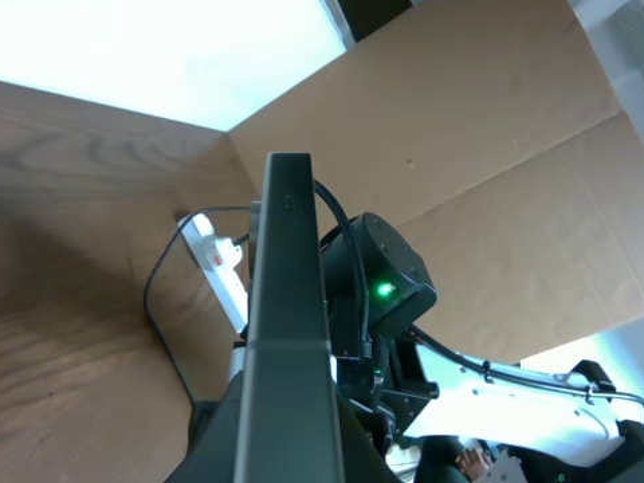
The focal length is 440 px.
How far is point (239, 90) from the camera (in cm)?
90.2
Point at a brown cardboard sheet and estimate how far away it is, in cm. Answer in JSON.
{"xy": [560, 252], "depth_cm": 91.6}
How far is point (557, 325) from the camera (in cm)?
93.9
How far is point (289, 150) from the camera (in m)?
1.061
